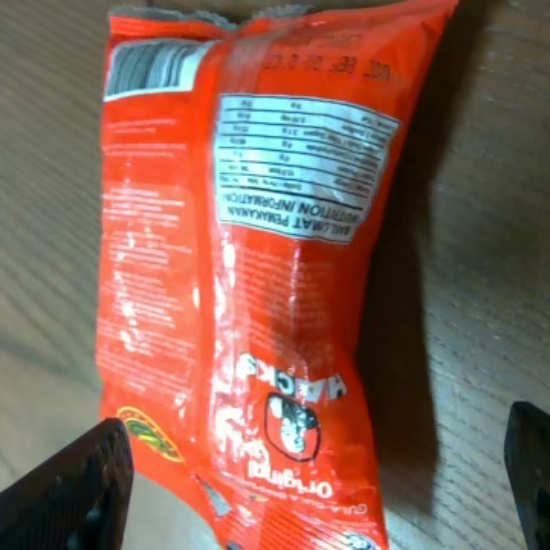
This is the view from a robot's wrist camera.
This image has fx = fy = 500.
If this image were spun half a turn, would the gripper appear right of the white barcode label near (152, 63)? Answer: no
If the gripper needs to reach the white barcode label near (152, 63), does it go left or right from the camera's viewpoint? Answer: left
